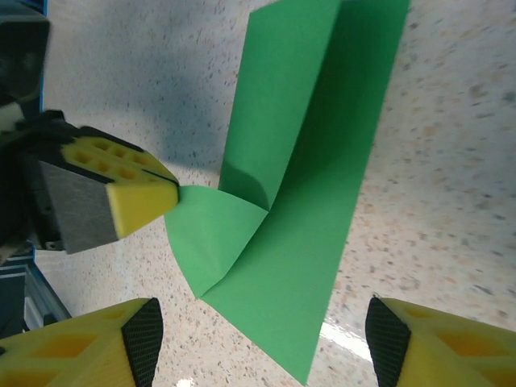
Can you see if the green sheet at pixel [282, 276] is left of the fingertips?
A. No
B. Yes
A
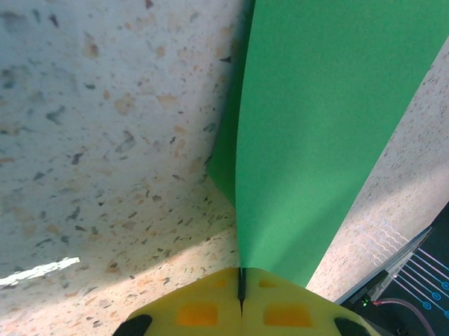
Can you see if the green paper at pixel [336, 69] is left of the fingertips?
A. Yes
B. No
B
